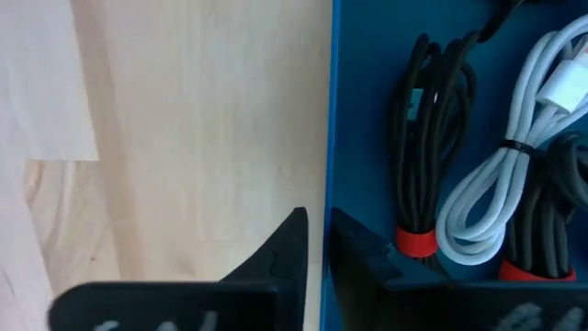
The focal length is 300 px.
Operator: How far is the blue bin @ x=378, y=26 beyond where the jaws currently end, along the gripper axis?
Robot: 5.2 cm
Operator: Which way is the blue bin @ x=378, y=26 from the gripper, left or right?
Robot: Right
